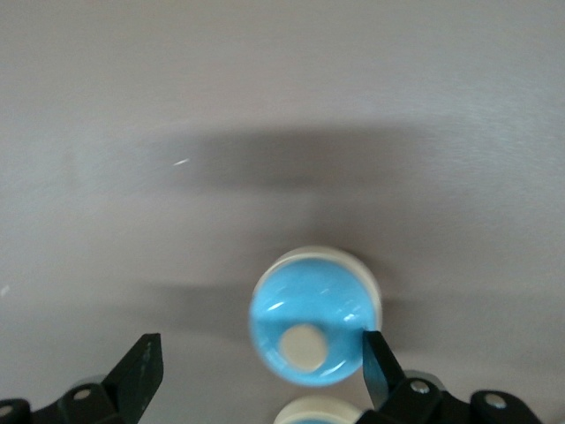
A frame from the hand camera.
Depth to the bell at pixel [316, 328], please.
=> Close to 14.6 cm.
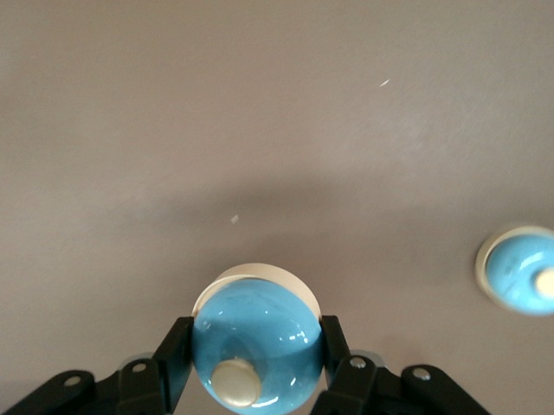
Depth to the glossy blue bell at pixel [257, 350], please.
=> Close to 12.5 cm.
